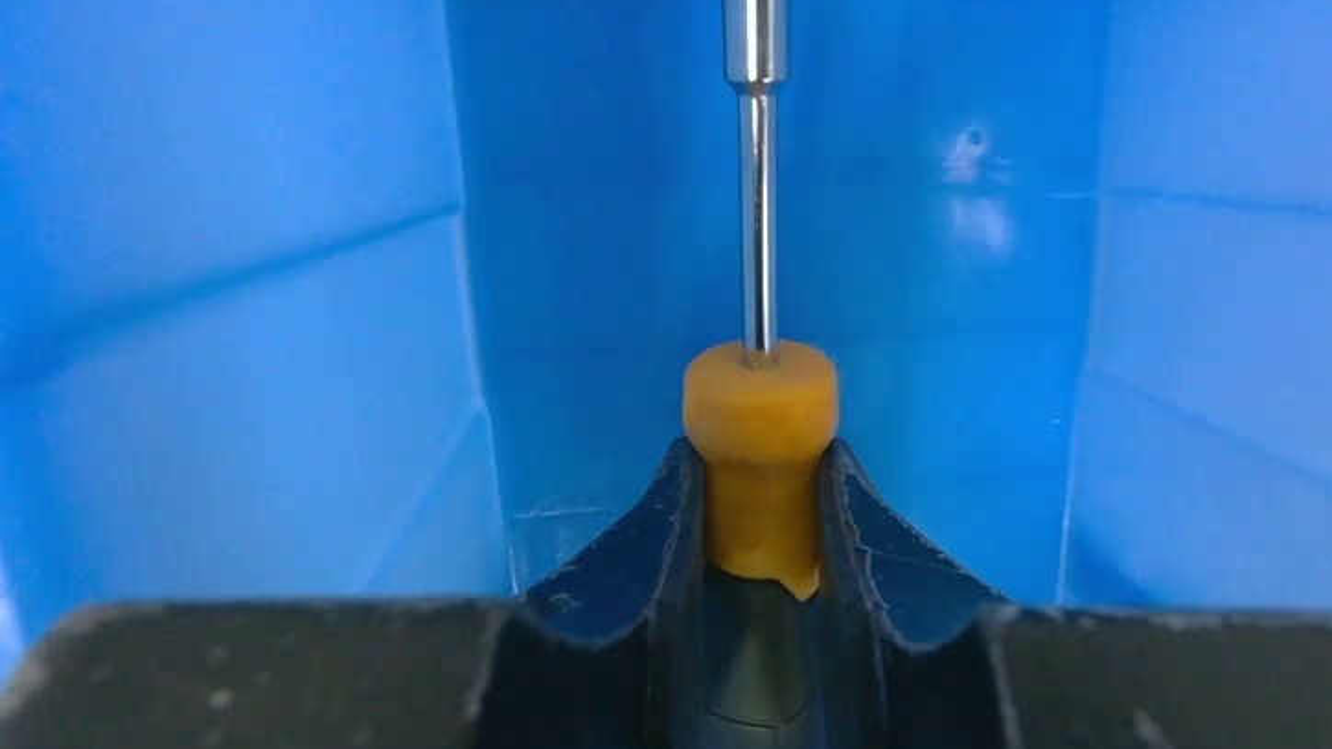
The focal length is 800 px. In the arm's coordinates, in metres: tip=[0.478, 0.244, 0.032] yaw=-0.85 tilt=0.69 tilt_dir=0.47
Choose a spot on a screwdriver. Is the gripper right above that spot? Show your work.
Screwdriver: pixel (758, 403)
Going straight down, the gripper lands at: (767, 454)
Error right in the picture: about -0.005 m
Error up in the picture: about 0.017 m
Picture right, in the arm's axes = (cos(yaw), sin(yaw)) = (cos(-0.85), sin(-0.85)) = (0.660, -0.751)
Picture up, in the arm's axes = (-sin(yaw), cos(yaw)) = (0.751, 0.660)
Move = error right * picture right + error up * picture up = -0.005 * (0.660, -0.751) + 0.017 * (0.751, 0.660) = (0.009, 0.015) m
Goal = tip + move = (0.478, 0.244) + (0.009, 0.015) = (0.487, 0.259) m
Length of the move = sqrt(0.009^2 + 0.015^2) = 0.017 m
Lined up (within 0.02 m)? 0.017 < 0.02, so yes
